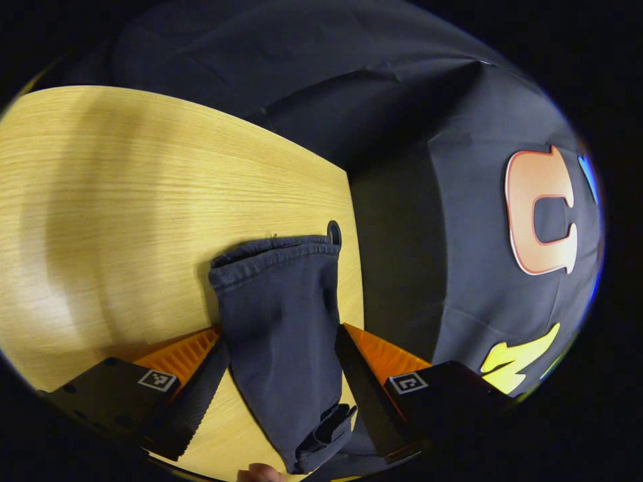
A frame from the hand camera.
How far is the point at (211,311) from the dark jeans seen at (278,321)?
a. 5.7 cm b. 9.9 cm
-> a
How far is the cuffs seen at (272,255) from the point at (404,140)?
a. 62.8 cm b. 38.3 cm
-> b
How far is the point at (364,110) from the point at (450,172)?
a. 43.5 cm b. 24.2 cm
-> b
